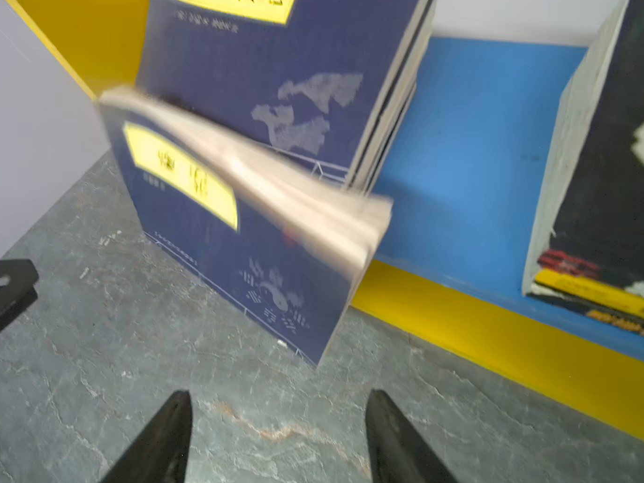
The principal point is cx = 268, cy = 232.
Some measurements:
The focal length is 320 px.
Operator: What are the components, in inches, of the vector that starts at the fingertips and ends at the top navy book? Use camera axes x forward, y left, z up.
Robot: [4.2, 0.0, 6.4]
